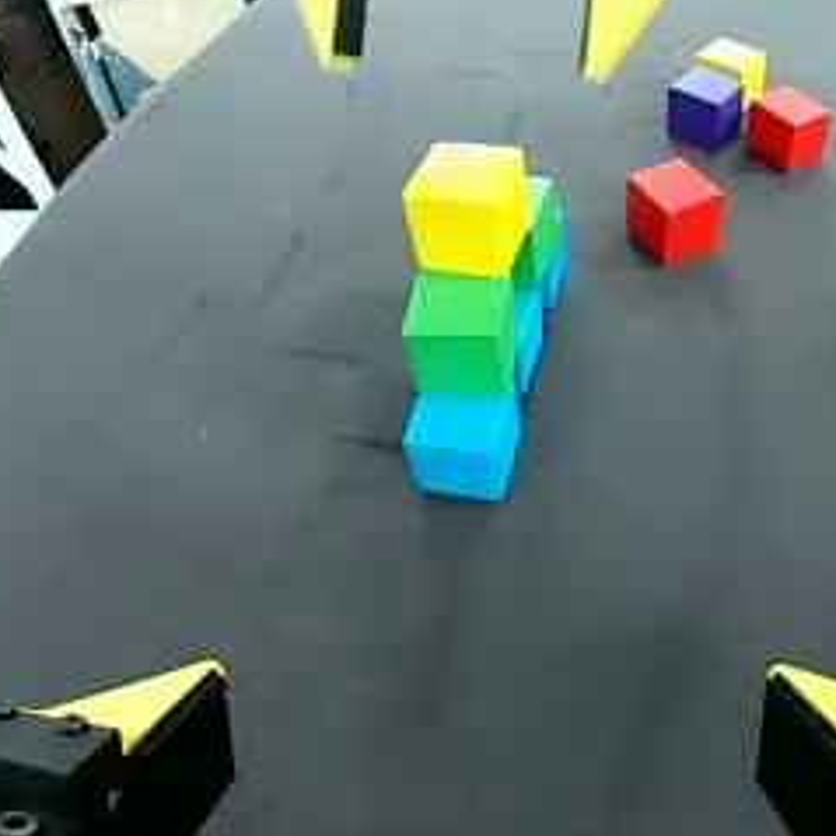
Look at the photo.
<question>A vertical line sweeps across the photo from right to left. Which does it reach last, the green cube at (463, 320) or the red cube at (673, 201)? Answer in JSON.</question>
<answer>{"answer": "the green cube"}</answer>
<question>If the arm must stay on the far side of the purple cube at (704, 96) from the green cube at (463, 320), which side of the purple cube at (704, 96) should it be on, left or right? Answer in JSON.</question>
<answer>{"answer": "right"}</answer>
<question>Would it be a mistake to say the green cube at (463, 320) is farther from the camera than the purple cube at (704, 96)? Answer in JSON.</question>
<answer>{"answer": "yes"}</answer>
